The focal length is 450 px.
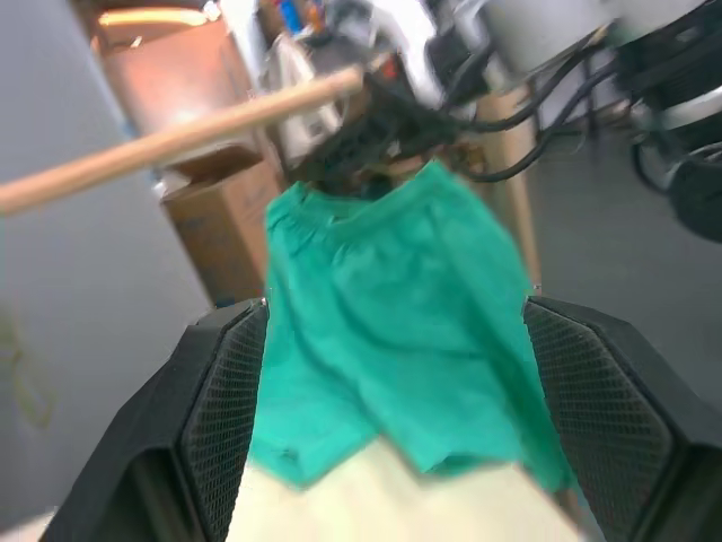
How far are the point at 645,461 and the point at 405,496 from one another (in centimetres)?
32.5

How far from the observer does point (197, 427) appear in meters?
0.06

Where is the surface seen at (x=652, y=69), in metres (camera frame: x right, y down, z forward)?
(0.169, -0.118, 0.255)

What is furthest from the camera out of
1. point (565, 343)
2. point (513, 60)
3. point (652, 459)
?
point (513, 60)

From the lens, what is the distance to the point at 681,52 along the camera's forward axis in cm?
24.4

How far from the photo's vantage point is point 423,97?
278 millimetres

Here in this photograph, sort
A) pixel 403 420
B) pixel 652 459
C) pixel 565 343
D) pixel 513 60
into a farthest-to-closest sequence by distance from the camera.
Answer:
pixel 403 420 > pixel 513 60 > pixel 565 343 > pixel 652 459

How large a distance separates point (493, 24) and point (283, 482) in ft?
1.27

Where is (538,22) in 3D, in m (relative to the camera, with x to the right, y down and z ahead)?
(0.099, -0.140, 0.246)

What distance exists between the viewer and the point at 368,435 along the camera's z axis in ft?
1.34

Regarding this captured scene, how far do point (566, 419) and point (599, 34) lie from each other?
10.06 inches

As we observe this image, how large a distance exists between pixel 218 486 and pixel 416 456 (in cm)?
32.6

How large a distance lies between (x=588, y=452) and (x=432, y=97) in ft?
0.80

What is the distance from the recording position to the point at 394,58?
28.4 cm

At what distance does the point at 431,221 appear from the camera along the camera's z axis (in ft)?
1.28

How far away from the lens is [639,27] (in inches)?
9.64

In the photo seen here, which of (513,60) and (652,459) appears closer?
(652,459)

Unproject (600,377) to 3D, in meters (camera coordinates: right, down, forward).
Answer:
(0.040, 0.017, 0.074)

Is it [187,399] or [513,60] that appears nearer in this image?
[187,399]

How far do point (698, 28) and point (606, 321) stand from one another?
25.2 cm

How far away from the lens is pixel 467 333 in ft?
1.32

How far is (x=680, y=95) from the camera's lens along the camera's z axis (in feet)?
0.84
